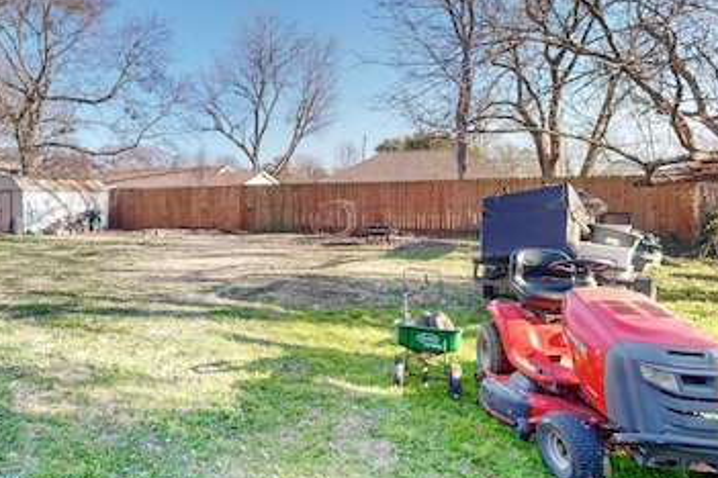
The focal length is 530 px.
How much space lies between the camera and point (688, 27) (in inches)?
247

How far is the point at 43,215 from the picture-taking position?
15.8m

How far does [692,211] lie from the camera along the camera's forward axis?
12.5 metres

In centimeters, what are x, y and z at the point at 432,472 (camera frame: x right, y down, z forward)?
(29, 105, 263)

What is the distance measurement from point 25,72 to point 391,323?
793 inches

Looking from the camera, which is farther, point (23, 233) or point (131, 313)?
point (23, 233)

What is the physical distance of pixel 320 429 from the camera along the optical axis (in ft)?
9.72

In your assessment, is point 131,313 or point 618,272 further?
point 131,313

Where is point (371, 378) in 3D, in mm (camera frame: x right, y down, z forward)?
(30, 947, 3823)

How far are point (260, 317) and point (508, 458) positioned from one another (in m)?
3.11

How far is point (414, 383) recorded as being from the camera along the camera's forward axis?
380 centimetres

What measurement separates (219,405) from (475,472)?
144 cm

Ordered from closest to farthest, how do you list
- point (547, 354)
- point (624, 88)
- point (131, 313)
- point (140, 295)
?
1. point (547, 354)
2. point (131, 313)
3. point (140, 295)
4. point (624, 88)

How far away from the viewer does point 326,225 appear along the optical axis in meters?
16.6

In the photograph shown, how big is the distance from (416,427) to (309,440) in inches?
24.0

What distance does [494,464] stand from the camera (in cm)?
276

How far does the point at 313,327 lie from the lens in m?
5.10

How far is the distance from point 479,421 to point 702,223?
34.4 ft

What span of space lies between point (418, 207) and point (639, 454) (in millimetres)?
13783

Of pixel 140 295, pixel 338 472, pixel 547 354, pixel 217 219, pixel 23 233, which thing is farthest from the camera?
pixel 217 219

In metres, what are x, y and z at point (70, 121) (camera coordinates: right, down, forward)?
(-11.57, -4.68, 18.82)

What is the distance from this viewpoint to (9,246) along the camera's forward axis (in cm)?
1174

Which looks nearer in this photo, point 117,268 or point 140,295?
point 140,295
